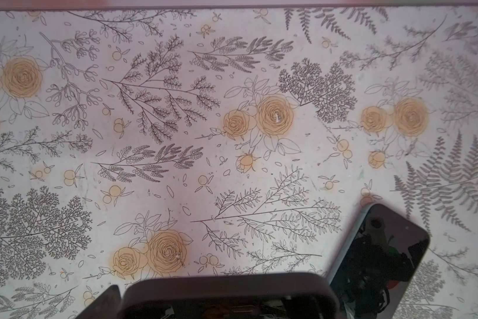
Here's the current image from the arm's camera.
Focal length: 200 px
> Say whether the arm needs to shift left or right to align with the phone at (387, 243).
Right
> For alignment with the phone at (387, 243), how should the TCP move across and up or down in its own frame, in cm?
Right 16.9 cm, down 4.9 cm
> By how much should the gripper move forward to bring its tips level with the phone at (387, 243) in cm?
8.2 cm
